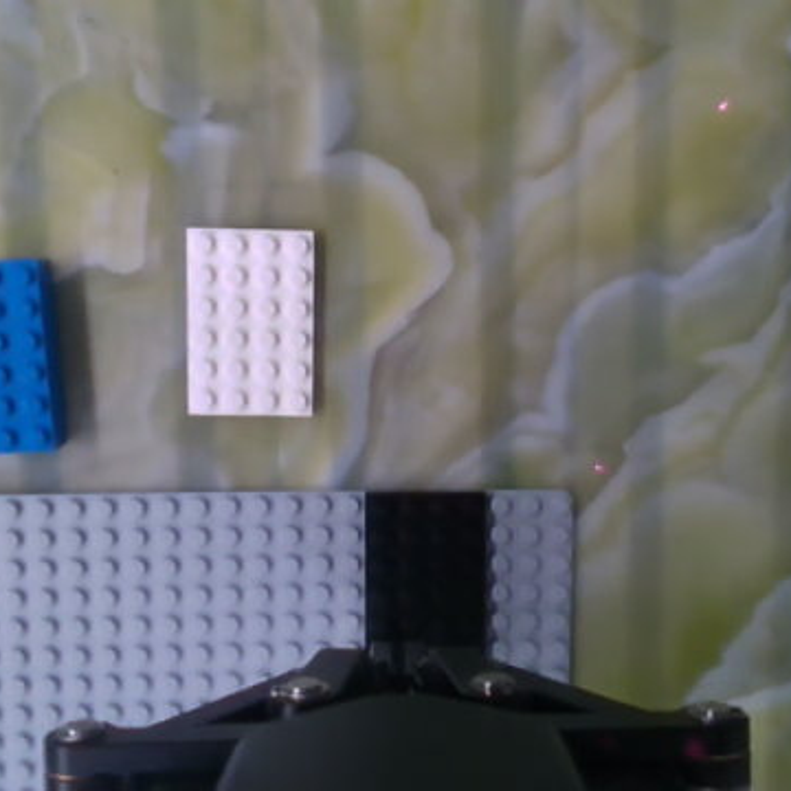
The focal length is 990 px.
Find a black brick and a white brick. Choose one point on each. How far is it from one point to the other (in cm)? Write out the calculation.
Black brick: pixel (427, 565), depth ≈ 26.3 cm
White brick: pixel (249, 324), depth ≈ 25.4 cm
Offset in the image plane ≈ 7.8 cm
Depth offset = 26.3 − 25.4 = 0.9 cm
Straight-line distance = √(offset in the image plane² + depth offset²) = √(7.8² + 0.9²) = 7.9 cm
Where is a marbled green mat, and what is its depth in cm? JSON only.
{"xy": [763, 262], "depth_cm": 26.0}
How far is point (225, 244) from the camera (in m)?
0.251
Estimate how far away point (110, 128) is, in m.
0.249
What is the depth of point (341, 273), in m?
0.256
